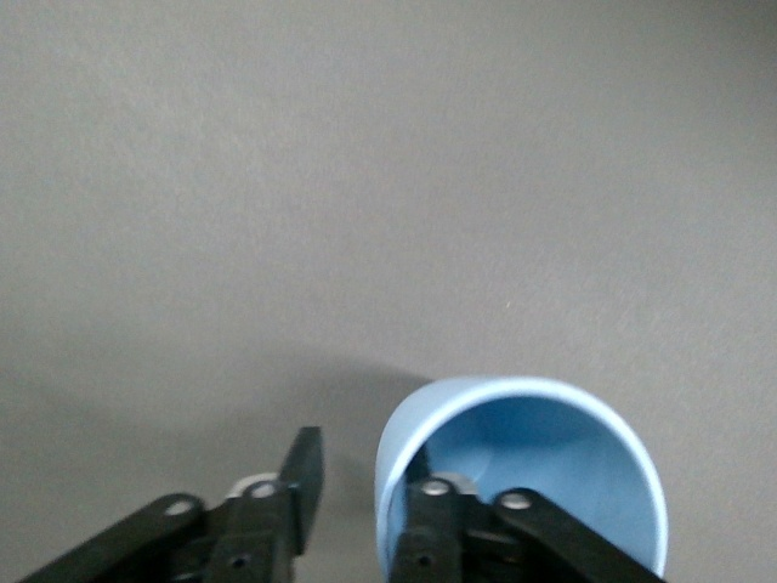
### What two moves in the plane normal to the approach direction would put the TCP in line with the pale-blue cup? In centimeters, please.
7.3 cm to the right and 0.2 cm up to line up with the pale-blue cup.

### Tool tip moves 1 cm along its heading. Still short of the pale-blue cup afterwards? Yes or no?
yes

